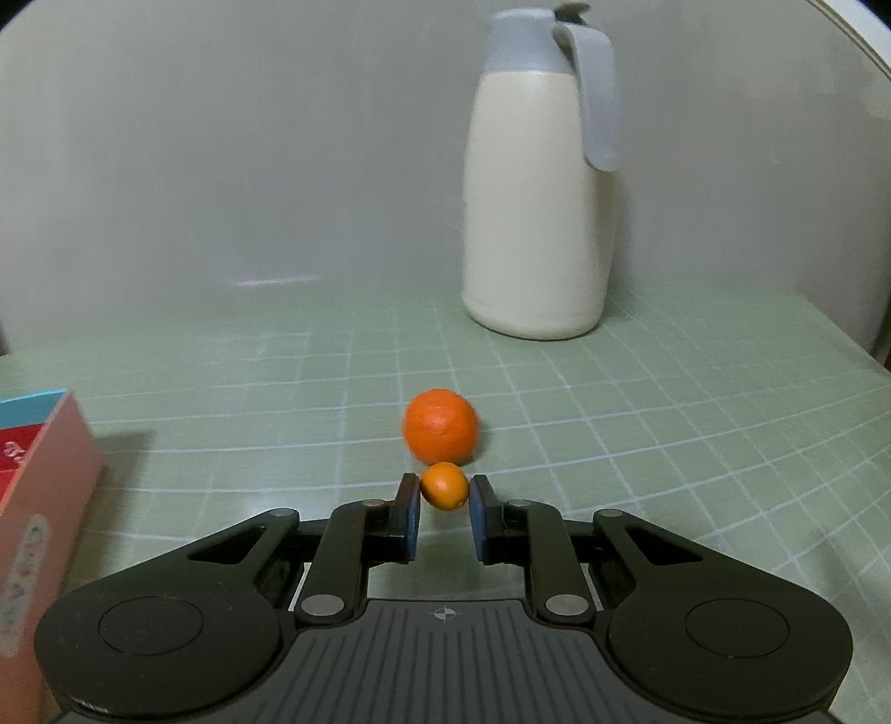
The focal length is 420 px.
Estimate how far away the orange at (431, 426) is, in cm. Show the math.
Actual span ≈ 3.9 cm
Edges: (402, 428), (478, 425)
Apparent span = sqrt((478 - 402)^2 + (428 - 425)^2) = 76 px
Distance = focal length * actual span / apparent span = 420 * 3.9 / 76 = 21.6 cm
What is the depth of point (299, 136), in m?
0.34
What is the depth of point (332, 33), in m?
0.28
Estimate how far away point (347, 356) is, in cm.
31.7
